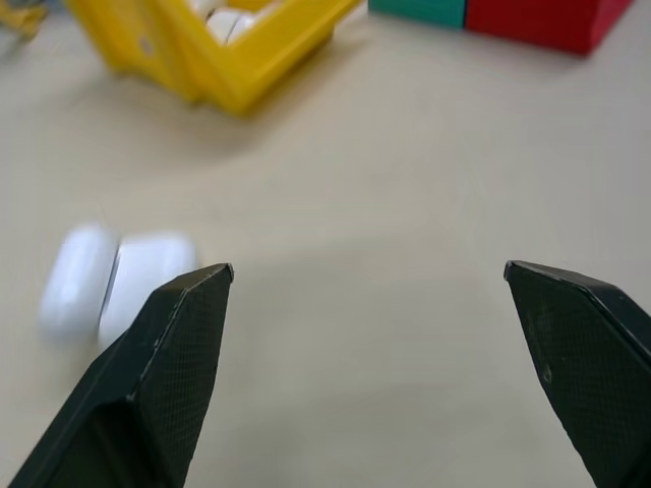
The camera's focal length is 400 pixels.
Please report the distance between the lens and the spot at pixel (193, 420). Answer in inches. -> 3
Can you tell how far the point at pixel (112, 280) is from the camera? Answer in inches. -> 6
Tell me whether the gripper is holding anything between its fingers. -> No, nothing is held.
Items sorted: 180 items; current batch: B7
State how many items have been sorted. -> 180 items
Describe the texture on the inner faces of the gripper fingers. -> A fine grid-like texture.
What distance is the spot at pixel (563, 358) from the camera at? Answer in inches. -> 3
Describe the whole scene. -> Two dark gripper fingers are open over a pale, mostly clear surface. A rounded white object with a seam sits at the left, and a yellow bin holding white items is at the upper left. Green and red block-like objects are at the top right, and the background is blurry.
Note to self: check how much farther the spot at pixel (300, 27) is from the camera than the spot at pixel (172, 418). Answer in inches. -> 7
